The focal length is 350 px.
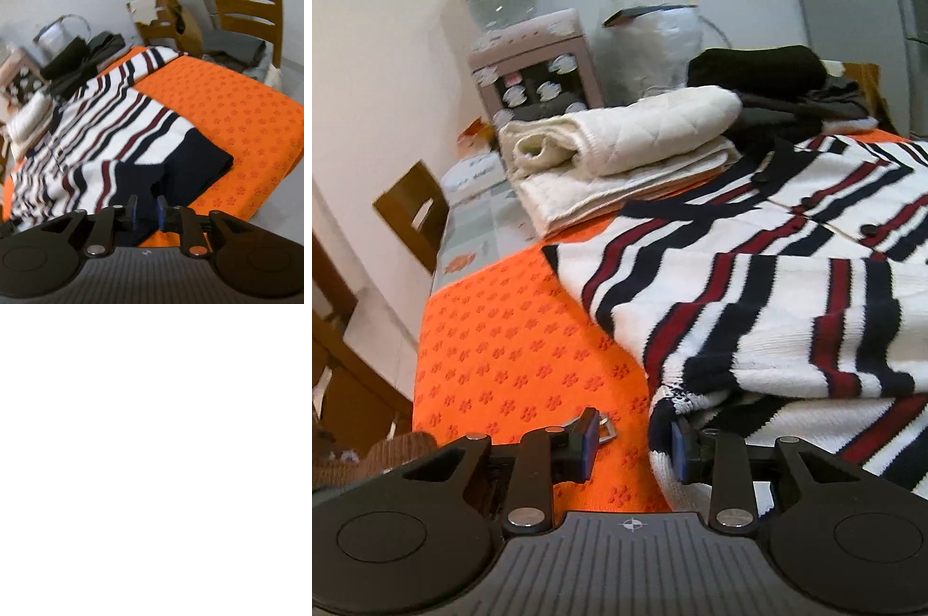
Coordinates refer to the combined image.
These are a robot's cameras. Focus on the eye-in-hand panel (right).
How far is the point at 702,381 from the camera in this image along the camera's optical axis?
14.3cm

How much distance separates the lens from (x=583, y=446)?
101mm

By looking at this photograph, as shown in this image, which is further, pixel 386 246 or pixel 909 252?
pixel 386 246

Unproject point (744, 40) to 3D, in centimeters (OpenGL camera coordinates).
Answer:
(44.1, 99.3, -97.6)

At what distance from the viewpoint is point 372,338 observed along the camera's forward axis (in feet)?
6.784

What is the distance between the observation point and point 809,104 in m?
0.433

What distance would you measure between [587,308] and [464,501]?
195 millimetres

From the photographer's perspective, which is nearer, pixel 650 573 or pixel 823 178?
pixel 650 573

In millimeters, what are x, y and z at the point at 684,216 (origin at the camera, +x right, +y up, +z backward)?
(58, 85, -317)

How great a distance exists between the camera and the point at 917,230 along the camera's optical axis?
9.13 inches

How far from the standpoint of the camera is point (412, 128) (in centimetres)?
79.3

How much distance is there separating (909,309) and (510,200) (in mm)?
576

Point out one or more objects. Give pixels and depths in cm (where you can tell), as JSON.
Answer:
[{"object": "belt buckle", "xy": [606, 424]}, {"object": "orange cloth", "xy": [513, 340], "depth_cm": 27.4}, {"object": "white cardigan", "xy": [804, 304], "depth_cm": 20.1}]

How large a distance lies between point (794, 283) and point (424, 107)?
3.375 feet

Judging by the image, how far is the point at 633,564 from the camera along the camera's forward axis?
4.7 cm

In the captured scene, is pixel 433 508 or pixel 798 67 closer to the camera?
pixel 433 508

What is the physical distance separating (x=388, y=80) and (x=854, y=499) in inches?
46.06

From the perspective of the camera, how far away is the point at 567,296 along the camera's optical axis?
11.73 inches
